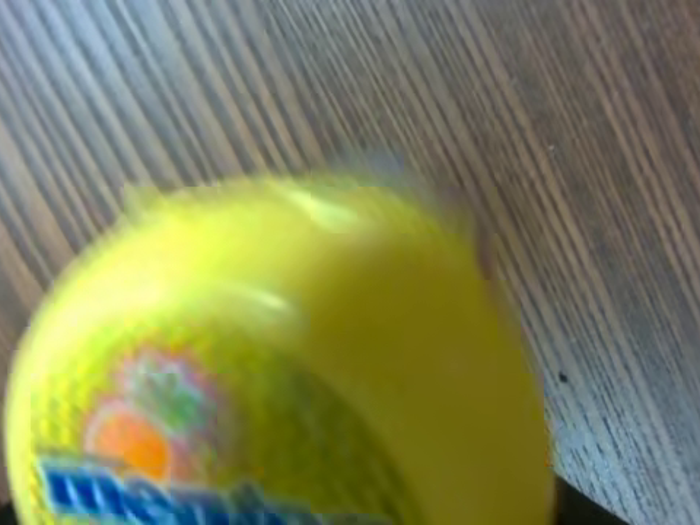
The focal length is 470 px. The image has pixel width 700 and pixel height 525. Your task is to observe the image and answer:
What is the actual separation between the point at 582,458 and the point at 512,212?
0.226ft

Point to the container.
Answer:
[280, 350]

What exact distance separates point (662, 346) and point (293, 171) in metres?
0.10

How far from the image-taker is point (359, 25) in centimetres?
11.2

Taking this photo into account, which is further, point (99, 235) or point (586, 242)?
point (99, 235)

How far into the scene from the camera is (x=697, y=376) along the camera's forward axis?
0.12 m

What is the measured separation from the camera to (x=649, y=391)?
12.1 centimetres

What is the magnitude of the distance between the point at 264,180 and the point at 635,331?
0.10 m

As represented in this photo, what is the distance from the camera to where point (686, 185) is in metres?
0.11

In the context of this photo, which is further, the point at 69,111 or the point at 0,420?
the point at 0,420

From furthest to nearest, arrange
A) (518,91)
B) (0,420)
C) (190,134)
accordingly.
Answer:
(0,420)
(190,134)
(518,91)

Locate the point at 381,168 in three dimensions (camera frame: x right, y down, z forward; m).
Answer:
(0.008, -0.024, 0.120)

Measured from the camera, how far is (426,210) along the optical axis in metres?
0.12

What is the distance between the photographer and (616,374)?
4.80 inches

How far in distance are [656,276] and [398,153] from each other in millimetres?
65

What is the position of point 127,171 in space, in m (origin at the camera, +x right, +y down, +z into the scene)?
(-0.067, -0.028, 0.137)

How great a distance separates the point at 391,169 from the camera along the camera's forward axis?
12.0cm

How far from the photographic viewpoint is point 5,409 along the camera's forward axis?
18.4 cm
